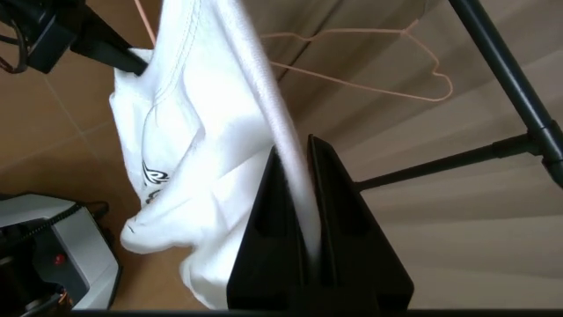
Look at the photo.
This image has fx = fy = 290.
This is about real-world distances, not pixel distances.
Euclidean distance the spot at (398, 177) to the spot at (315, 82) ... 0.690 metres
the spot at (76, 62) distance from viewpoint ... 1.098 metres
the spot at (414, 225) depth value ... 1.003 metres
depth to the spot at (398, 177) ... 0.498 metres
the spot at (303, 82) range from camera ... 1.160 metres
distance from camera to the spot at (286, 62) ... 1.178 metres
